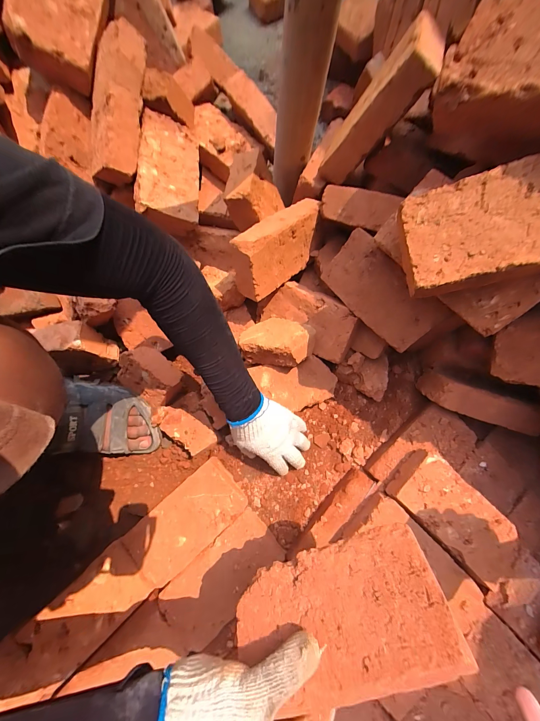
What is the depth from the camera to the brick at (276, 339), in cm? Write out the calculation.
Opposite edges: (238, 339), (313, 347)
Physical size parallel to the image plane ≈ 13.7 cm
Apparent size = sqrt((313 - 238)^2 + (347 - 339)^2) = 75 px
Focal length ≈ 270 px
Depth = focal length * physical size / apparent size = 270 * 13.7 / 75 = 49.3 cm
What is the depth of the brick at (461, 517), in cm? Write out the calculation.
Opposite edges: (403, 461), (513, 569)
Physical size parallel to the image plane ≈ 26.2 cm
Apparent size = sqrt((513 - 403)^2 + (569 - 461)^2) = 154 px
Depth = focal length * physical size / apparent size = 270 * 26.2 / 154 = 45.9 cm
